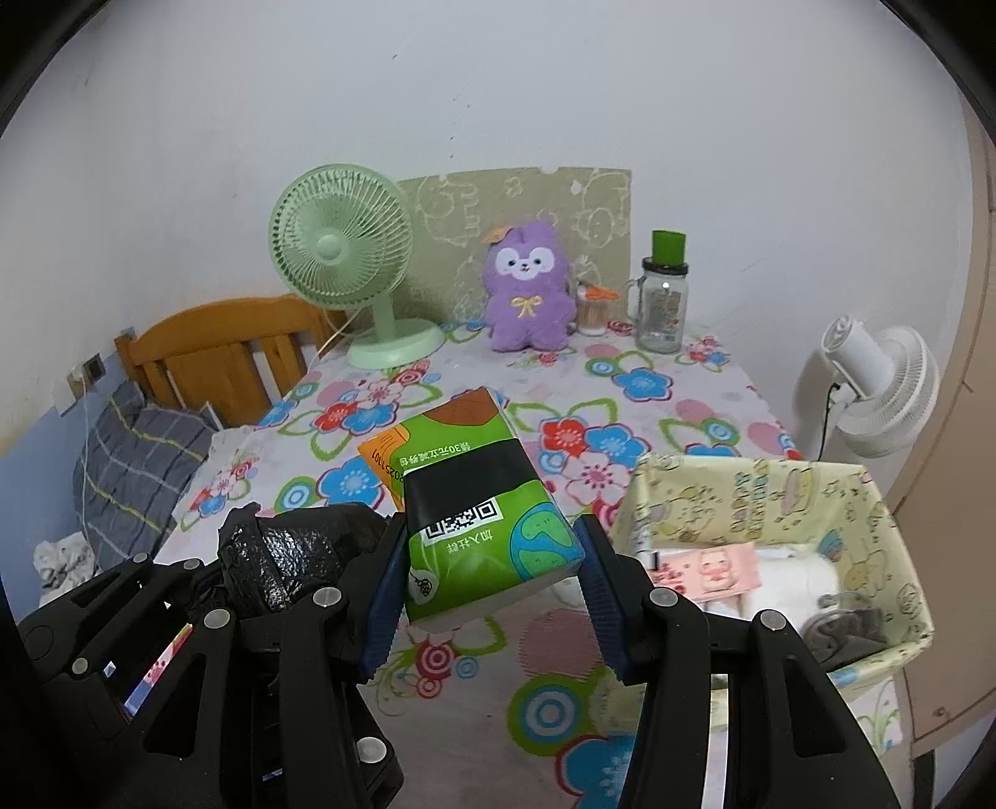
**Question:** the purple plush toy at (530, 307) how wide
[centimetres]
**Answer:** 12.6 centimetres

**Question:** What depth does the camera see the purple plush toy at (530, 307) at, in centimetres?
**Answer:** 54.6 centimetres

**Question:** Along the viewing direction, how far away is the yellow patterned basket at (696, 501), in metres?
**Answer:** 0.228 metres

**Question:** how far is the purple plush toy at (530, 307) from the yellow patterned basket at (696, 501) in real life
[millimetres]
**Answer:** 398 millimetres

